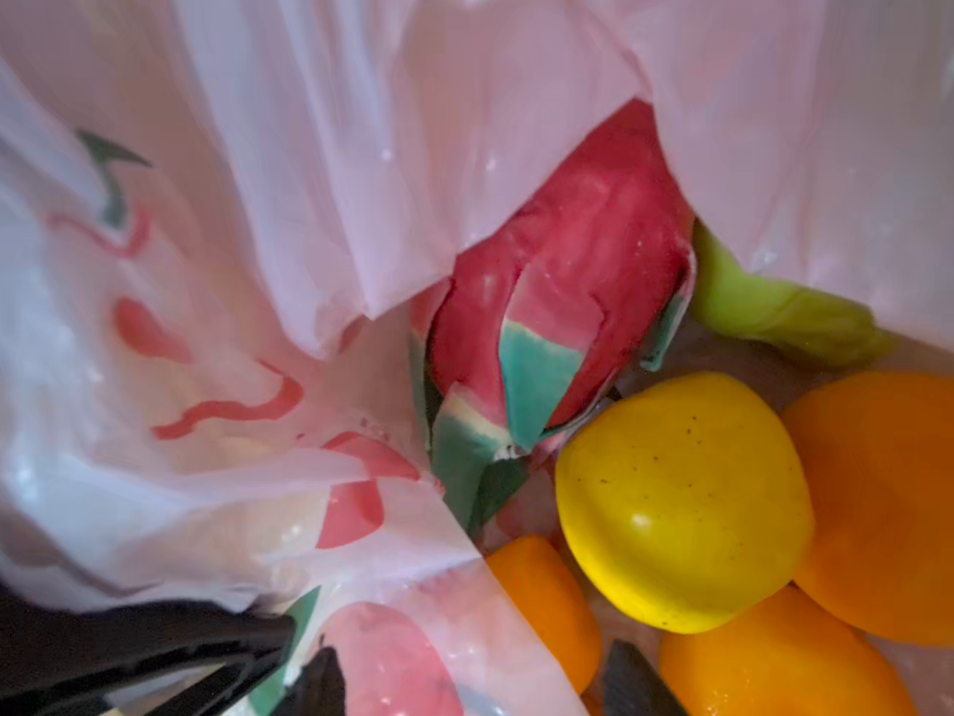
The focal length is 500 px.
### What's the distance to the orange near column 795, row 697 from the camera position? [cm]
Approximately 14.6 cm.

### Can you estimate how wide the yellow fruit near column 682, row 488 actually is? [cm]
My estimate is 6.8 cm.

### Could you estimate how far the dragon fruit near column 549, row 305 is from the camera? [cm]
It's about 13.9 cm away.

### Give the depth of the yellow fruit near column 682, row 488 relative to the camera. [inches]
Roughly 5.3 in.

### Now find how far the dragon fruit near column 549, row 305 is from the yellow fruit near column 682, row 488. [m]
Just about 0.059 m.

